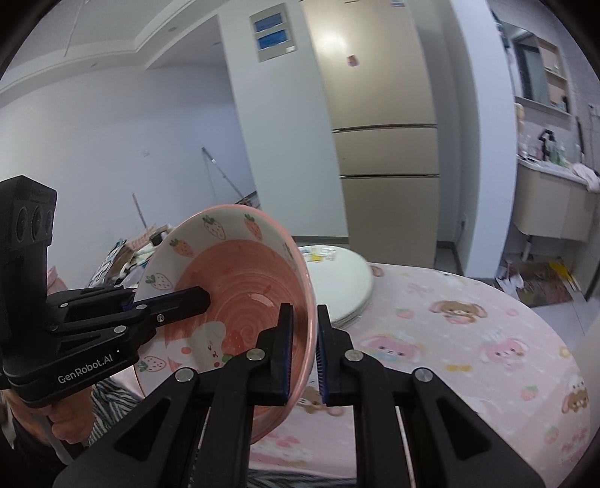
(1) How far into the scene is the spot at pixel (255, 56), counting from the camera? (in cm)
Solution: 132.0 cm
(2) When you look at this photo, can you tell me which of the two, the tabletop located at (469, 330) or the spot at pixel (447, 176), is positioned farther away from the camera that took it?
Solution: the spot at pixel (447, 176)
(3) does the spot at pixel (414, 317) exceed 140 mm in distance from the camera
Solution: yes
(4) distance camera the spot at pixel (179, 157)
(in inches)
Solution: 95.9 in
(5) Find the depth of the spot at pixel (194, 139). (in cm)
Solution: 256.4 cm
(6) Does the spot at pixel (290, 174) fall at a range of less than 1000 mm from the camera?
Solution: no
